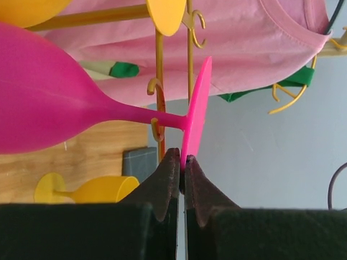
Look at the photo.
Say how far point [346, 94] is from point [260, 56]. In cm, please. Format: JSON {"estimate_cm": 51.7}
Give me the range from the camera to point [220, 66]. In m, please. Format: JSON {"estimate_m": 0.392}
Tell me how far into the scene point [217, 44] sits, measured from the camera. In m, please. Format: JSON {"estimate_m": 0.378}
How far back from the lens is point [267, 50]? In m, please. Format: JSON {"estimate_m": 0.363}
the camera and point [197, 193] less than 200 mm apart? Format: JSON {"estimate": true}
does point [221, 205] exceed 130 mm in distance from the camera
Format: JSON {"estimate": false}
